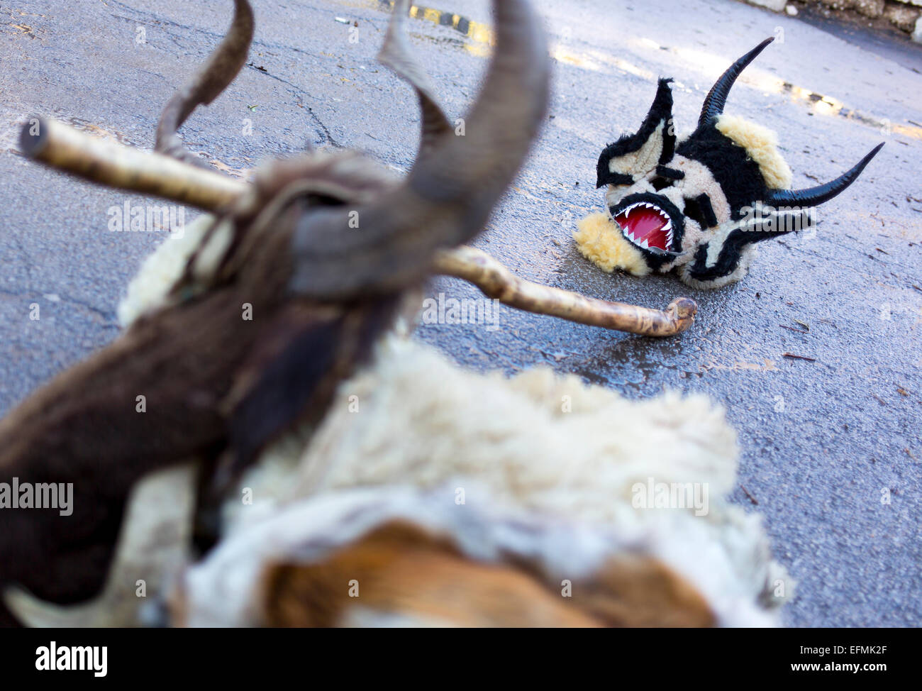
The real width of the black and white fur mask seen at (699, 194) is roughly 45 centimeters.
